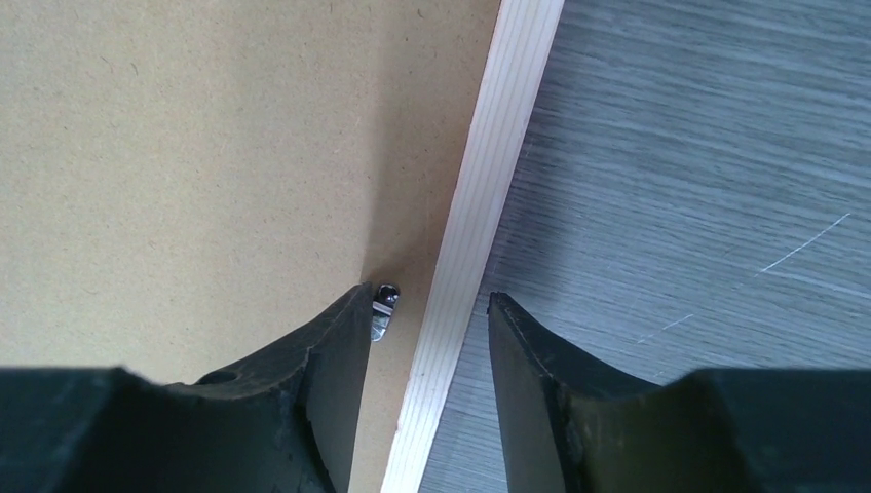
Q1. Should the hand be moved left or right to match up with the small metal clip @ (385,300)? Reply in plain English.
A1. Compared with the jaws, the small metal clip @ (385,300) is off to the left.

